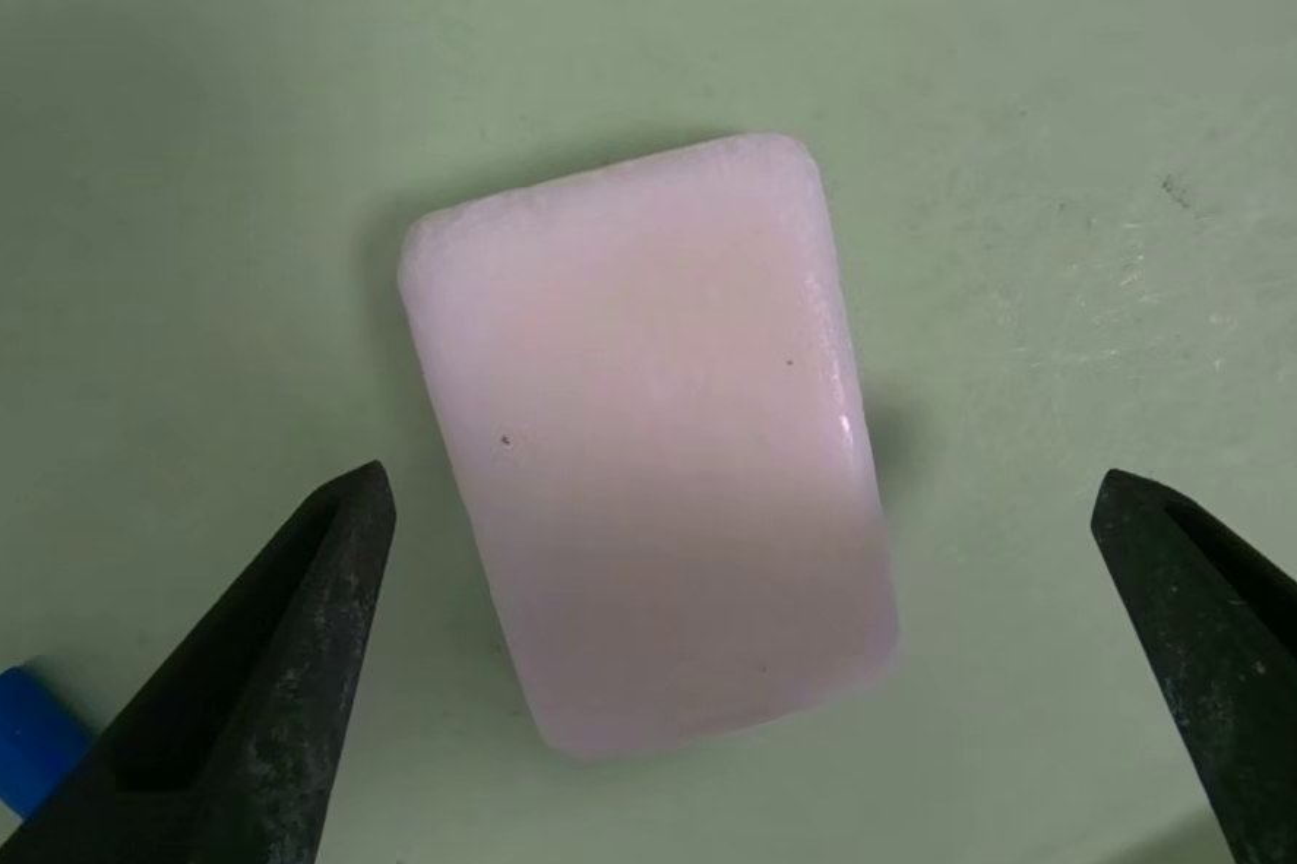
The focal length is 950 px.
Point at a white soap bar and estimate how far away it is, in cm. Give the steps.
Position in the image: (622, 290)
Endpoints: (594, 171), (732, 728)
Size in the image = sqrt((732 - 594)^2 + (728 - 171)^2) = 574 px
Real size ≈ 8.3 cm
Depth = focal length * real size / size in the image = 950 * 8.3 / 574 = 13.7 cm
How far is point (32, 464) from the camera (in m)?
0.161
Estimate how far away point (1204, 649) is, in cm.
10.0
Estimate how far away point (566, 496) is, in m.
0.135
